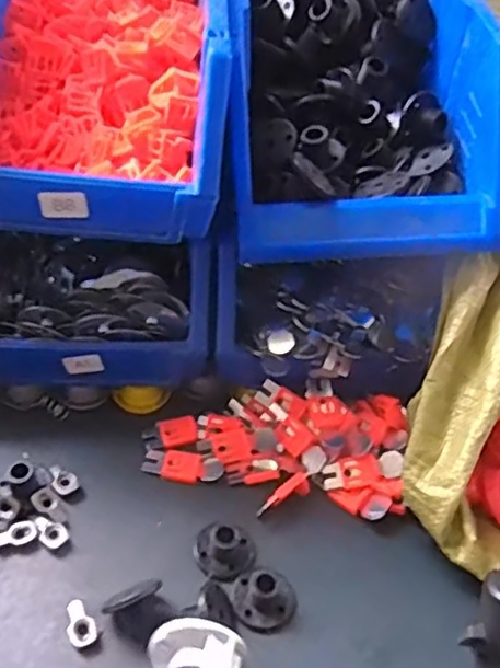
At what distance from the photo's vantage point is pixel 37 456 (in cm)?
52.5

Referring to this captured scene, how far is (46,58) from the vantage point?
565mm

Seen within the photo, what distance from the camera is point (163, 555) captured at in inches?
18.78

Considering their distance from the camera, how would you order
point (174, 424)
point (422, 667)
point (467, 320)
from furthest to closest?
point (174, 424)
point (467, 320)
point (422, 667)

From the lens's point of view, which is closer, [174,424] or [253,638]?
[253,638]

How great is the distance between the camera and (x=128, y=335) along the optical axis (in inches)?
21.03

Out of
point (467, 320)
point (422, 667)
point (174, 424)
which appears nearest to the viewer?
point (422, 667)

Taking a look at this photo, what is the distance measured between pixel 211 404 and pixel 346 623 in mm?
210

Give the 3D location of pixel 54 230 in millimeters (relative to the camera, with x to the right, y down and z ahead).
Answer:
(-133, -70, 455)

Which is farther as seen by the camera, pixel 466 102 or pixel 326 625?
pixel 466 102

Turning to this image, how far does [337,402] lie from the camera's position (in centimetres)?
55.4

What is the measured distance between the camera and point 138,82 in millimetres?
533

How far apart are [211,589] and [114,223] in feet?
0.82

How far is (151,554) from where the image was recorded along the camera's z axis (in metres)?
0.48

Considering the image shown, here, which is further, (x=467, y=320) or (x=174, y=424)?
(x=174, y=424)

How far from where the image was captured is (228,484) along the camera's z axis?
528mm

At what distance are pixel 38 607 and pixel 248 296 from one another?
299 millimetres

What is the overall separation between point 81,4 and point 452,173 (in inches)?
13.96

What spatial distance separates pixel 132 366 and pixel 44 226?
0.463 ft

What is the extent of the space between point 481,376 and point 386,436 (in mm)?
94

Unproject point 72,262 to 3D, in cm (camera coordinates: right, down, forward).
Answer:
(-15.4, -6.2, 58.1)

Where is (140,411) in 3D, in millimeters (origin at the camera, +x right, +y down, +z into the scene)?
(-94, 67, 571)

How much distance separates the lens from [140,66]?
0.54 meters
